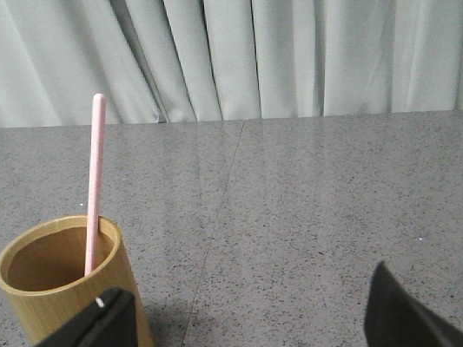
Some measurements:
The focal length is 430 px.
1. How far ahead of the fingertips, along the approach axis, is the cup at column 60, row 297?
124 mm
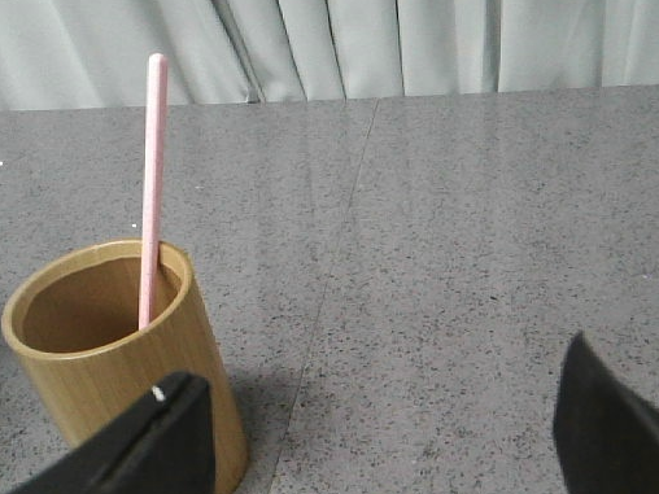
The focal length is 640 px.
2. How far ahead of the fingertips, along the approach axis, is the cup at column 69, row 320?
182 mm
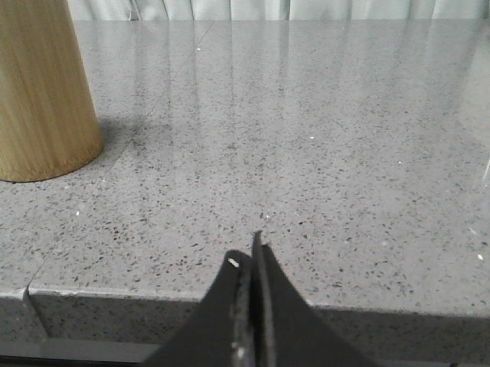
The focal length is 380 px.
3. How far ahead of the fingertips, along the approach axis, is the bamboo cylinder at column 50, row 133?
145 mm
